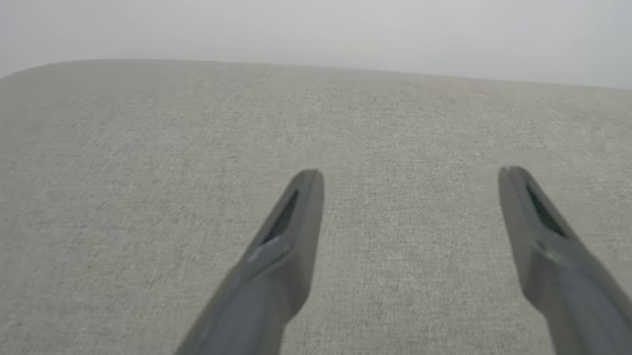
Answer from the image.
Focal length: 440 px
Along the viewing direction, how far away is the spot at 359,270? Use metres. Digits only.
0.246
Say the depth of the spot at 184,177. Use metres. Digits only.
0.317
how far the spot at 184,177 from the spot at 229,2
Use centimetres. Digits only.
34.6
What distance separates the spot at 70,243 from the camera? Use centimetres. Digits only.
28.0
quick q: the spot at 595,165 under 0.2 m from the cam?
No
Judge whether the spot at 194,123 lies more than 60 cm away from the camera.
No
